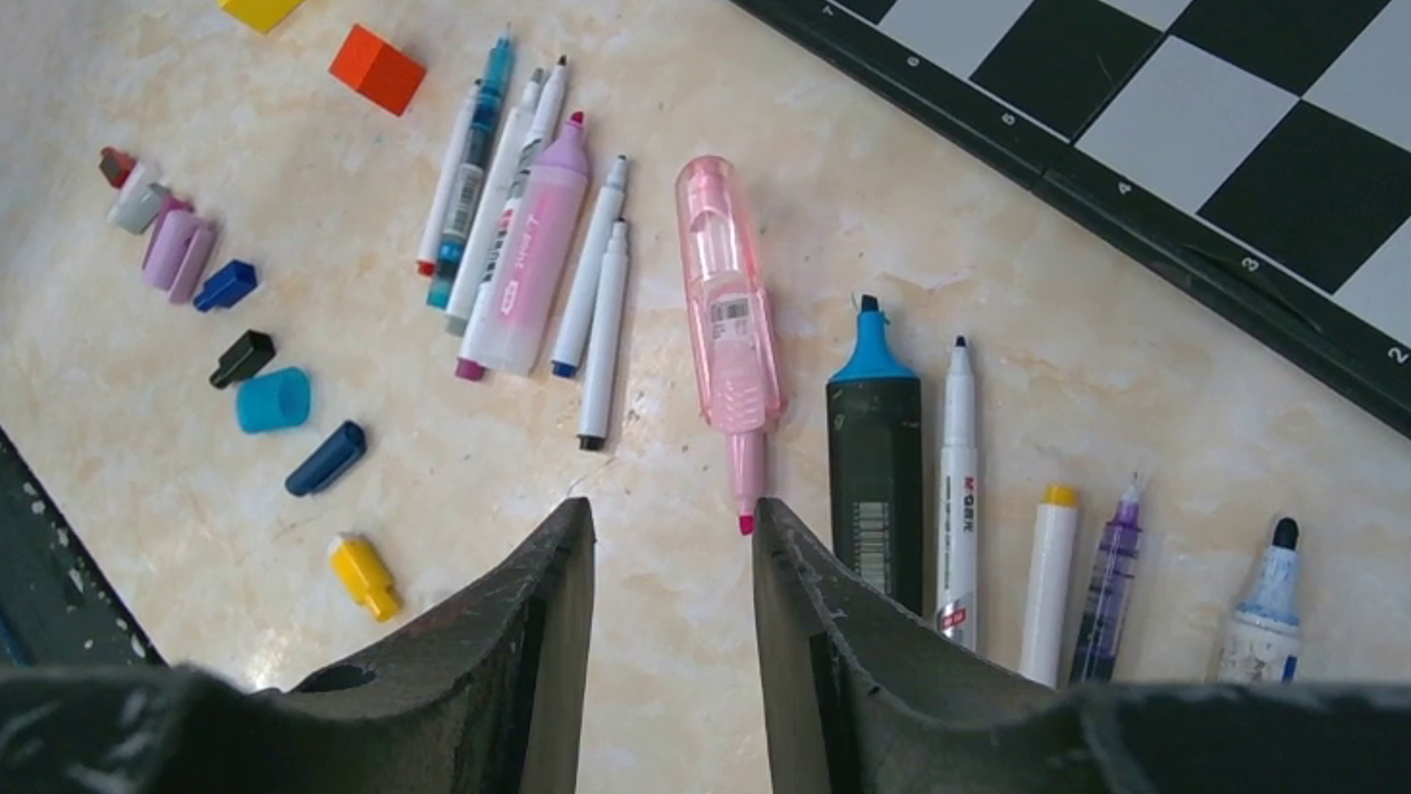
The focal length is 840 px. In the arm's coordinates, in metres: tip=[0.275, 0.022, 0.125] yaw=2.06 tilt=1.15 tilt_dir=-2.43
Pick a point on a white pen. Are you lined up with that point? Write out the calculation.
White pen: pixel (608, 205)
Spot straight below the gripper: (846, 553)
Gap right in the picture: about -0.081 m
Gap up in the picture: about 0.126 m
Picture right, in the arm's axes = (cos(yaw), sin(yaw)) = (cos(2.06), sin(2.06)) = (-0.470, 0.883)
Picture up, in the arm's axes = (-sin(yaw), cos(yaw)) = (-0.883, -0.470)
Move = gap right * picture right + gap up * picture up = -0.081 * (-0.470, 0.883) + 0.126 * (-0.883, -0.470) = (-0.073, -0.131) m
Goal = tip + move = (0.275, 0.022) + (-0.073, -0.131) = (0.202, -0.109) m
Length of the move = sqrt((-0.073)^2 + (-0.131)^2) = 0.150 m
Lined up (within 0.02 m)? 0.150 >= 0.02, so no
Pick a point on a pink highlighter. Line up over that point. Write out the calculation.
Pink highlighter: pixel (733, 332)
Spot straight below the gripper: (846, 553)
Gap right in the picture: about -0.029 m
Gap up in the picture: about 0.067 m
Picture right, in the arm's axes = (cos(yaw), sin(yaw)) = (cos(2.06), sin(2.06)) = (-0.470, 0.883)
Picture up, in the arm's axes = (-sin(yaw), cos(yaw)) = (-0.883, -0.470)
Move = gap right * picture right + gap up * picture up = -0.029 * (-0.470, 0.883) + 0.067 * (-0.883, -0.470) = (-0.046, -0.057) m
Goal = tip + move = (0.275, 0.022) + (-0.046, -0.057) = (0.229, -0.035) m
Length of the move = sqrt((-0.046)^2 + (-0.057)^2) = 0.073 m
Lined up before moving (within 0.02 m)? 0.073 >= 0.02, so no
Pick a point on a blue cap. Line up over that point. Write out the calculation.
Blue cap: pixel (272, 397)
Spot straight below the gripper: (846, 553)
Gap right in the picture: about -0.249 m
Gap up in the picture: about 0.070 m
Picture right, in the arm's axes = (cos(yaw), sin(yaw)) = (cos(2.06), sin(2.06)) = (-0.470, 0.883)
Picture up, in the arm's axes = (-sin(yaw), cos(yaw)) = (-0.883, -0.470)
Move = gap right * picture right + gap up * picture up = -0.249 * (-0.470, 0.883) + 0.070 * (-0.883, -0.470) = (0.055, -0.253) m
Goal = tip + move = (0.275, 0.022) + (0.055, -0.253) = (0.330, -0.231) m
Length of the move = sqrt(0.055^2 + (-0.253)^2) = 0.259 m
Lined up before moving (within 0.02 m)? 0.259 >= 0.02, so no
